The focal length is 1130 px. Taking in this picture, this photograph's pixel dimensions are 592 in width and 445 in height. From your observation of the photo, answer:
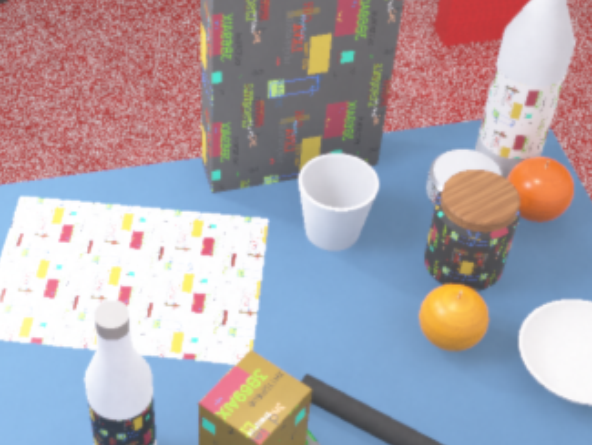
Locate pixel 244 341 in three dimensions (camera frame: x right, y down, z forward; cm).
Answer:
(-5.4, 12.7, 119.9)

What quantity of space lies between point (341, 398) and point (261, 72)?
0.36 m

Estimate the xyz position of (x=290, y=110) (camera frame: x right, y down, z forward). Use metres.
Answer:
(-0.007, -0.126, 1.280)

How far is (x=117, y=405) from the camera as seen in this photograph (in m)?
0.97

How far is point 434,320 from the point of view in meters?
1.17

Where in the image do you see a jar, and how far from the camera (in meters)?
(472, 228), 1.188 meters

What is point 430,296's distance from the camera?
1187 millimetres

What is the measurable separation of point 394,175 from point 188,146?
1.15m

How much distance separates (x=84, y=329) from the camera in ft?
3.93

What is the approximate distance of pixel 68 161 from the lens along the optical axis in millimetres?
2417

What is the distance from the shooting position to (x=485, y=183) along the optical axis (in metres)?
1.22

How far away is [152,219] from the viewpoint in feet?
4.30

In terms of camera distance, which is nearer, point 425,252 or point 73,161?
point 425,252

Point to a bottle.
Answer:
[530,66]

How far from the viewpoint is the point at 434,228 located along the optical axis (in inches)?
48.47

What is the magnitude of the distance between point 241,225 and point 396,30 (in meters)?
0.28

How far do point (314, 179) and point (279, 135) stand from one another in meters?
0.07
